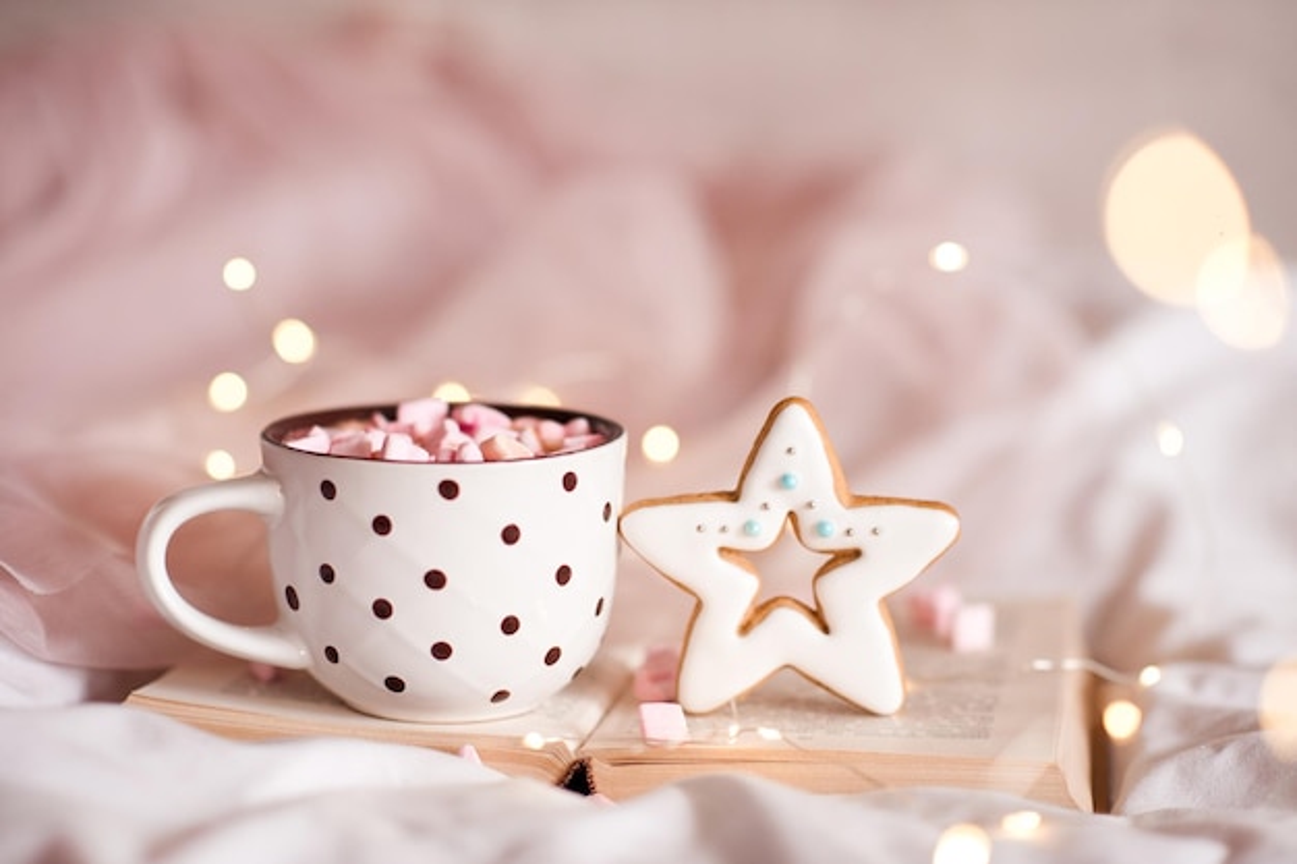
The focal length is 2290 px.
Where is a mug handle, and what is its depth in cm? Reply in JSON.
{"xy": [187, 612], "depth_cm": 60.3}
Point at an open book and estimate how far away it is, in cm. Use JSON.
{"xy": [748, 734], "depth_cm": 60.3}
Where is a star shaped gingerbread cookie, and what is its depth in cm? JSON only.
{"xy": [840, 581], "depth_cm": 61.5}
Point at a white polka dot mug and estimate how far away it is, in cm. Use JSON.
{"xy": [419, 568], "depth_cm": 58.6}
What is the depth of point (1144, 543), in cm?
75.7
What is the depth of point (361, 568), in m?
0.59
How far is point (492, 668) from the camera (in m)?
0.60
